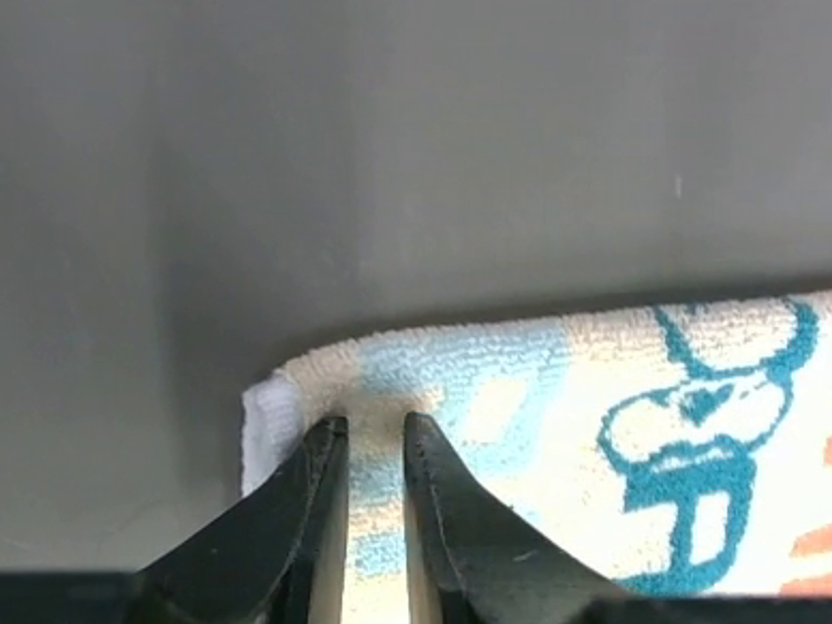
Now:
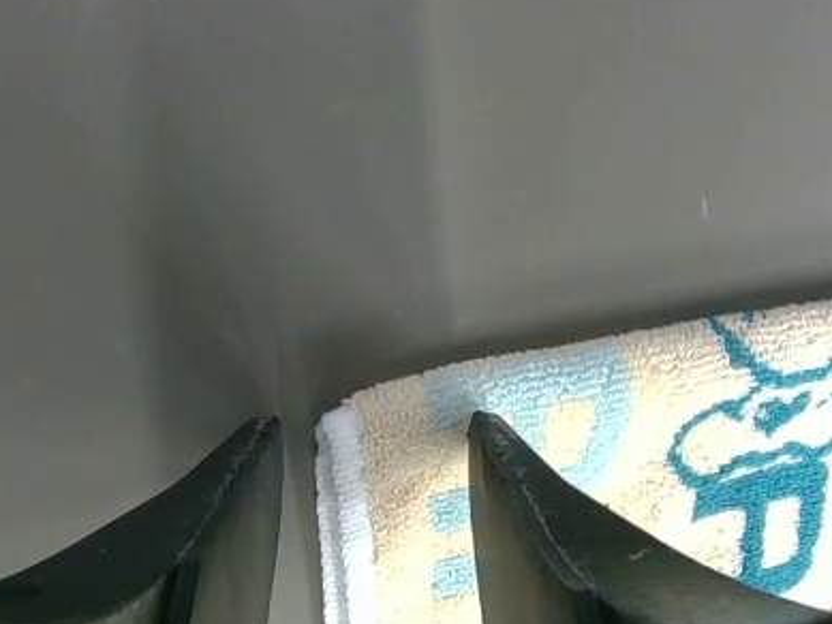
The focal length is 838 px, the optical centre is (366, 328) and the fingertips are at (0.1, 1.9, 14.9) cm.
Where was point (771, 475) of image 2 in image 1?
[702, 469]
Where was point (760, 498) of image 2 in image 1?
[691, 492]
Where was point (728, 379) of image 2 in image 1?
[663, 371]
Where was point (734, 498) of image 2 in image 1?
[667, 491]
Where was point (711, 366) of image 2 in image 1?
[649, 358]
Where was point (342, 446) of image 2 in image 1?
[272, 417]
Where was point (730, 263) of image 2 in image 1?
[690, 254]
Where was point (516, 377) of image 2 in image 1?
[455, 352]
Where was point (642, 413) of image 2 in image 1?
[573, 396]
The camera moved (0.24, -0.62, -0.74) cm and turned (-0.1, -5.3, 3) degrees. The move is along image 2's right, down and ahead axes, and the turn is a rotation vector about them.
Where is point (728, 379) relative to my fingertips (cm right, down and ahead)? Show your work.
In image 1: (663, 371)
Lens distortion: small
With the camera's turn undone = (663, 371) rotated by (0.1, 5.3, -3) degrees = (755, 353)
Parallax in x = 755 - 728 = 27 px
Pixels from centre = 755 - 366 = 389 px
Depth = (focal length * move right - pixels from centre * move ahead) / parallax = (838 * 0.24 - 389 * (-0.74)) / 27 = (201.12 - (-287.86)) / 27 = 488.98 / 27 = 18.1 cm
Right of the camera = (x - centre x) * depth / focal length = (728 - 366) * 18.1 / 838 = 7.8 cm
Down from the camera = (y - centre y) * depth / focal length = (379 - 328) * 18.1 / 838 = 1.1 cm
From the fingertips = (right, down, depth) - fingertips = (7.8, 1.1, 18.1) - (0.1, 1.9, 14.9) = (7.7, -0.8, 3.2) cm
Between the fingers? no
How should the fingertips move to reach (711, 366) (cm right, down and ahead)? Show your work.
In image 1: (649, 358)
Lens distortion: small
With the camera's turn undone = (649, 358) rotated by (0.1, 5.3, -3) degrees = (740, 340)
Parallax in x = 740 - 711 = 29 px
Pixels from centre = 740 - 366 = 374 px
Depth = (focal length * move right - pixels from centre * move ahead) / parallax = (838 * 0.24 - 374 * (-0.74)) / 29 = (201.12 - (-276.76)) / 29 = 477.88 / 29 = 16.5 cm
Right of the camera = (x - centre x) * depth / focal length = (711 - 366) * 16.5 / 838 = 6.8 cm
Down from the camera = (y - centre y) * depth / focal length = (366 - 328) * 16.5 / 838 = 0.7 cm
From the fingertips = (right, down, depth) - fingertips = (6.8, 0.7, 16.5) - (0.1, 1.9, 14.9) = (6.7, -1.2, 1.6) cm
Between the fingers? no
